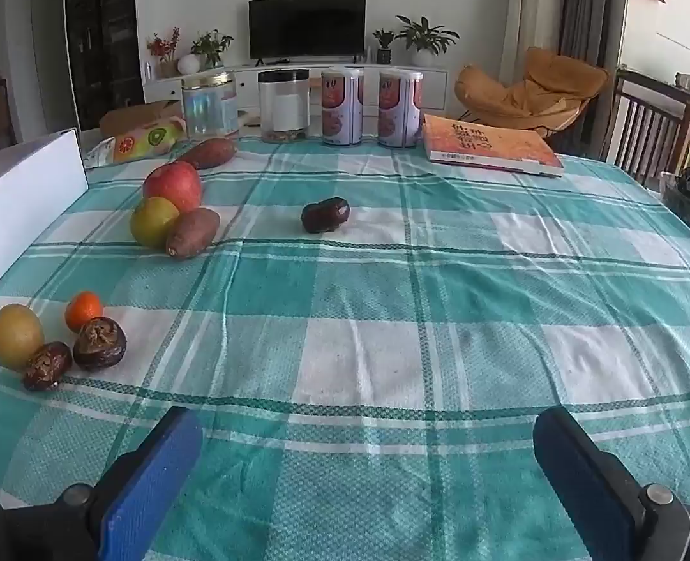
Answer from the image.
| camera range to point (57, 332) (centimetres) | 25.6 |
| point (97, 404) camera distance (centimetres) | 20.5 |
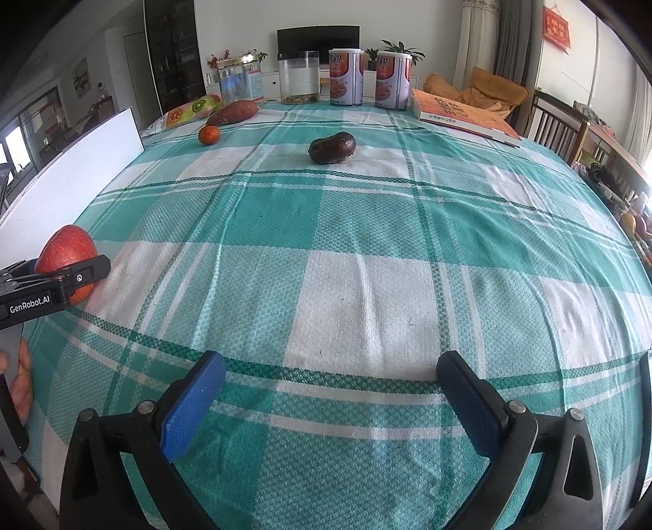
| camera range to point (479, 406) (centimetres) | 6.5 |
| point (269, 266) camera distance (centimetres) | 14.7 |
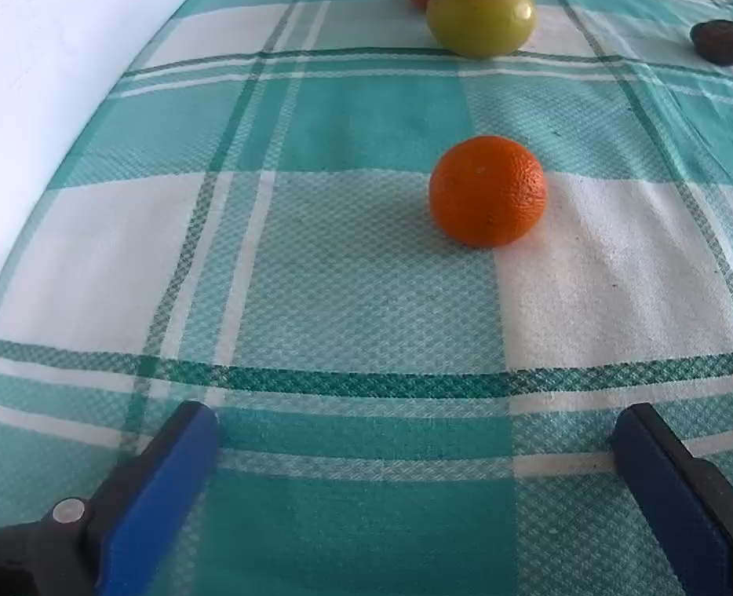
| camera range to point (333, 491) (centimetres) | 10.6 |
| point (530, 286) camera distance (centimetres) | 13.3 |
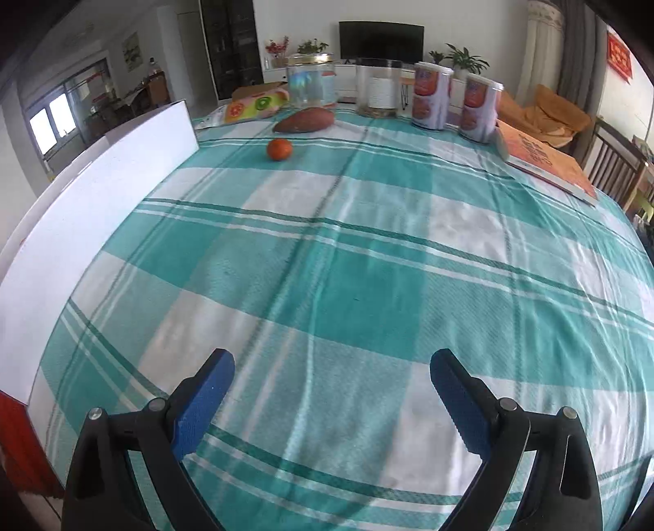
| camera range to point (354, 308) (centimetres) | 16.0 |
| point (376, 91) camera distance (centimetres) | 33.8 |
